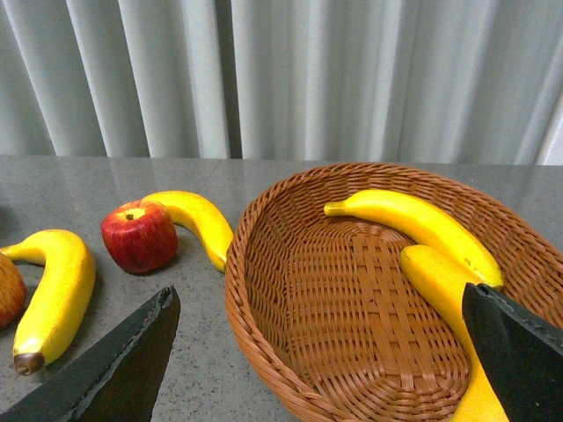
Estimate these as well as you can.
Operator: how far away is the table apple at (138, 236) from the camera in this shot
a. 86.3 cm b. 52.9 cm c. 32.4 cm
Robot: c
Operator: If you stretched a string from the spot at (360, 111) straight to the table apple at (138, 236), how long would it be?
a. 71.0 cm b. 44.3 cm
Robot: b
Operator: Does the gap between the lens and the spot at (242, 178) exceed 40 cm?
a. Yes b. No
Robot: a
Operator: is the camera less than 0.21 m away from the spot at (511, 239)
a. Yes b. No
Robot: b
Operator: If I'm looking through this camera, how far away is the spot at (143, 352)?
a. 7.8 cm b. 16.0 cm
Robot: a
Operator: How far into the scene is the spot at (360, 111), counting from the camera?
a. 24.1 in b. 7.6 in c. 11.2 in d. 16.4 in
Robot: a
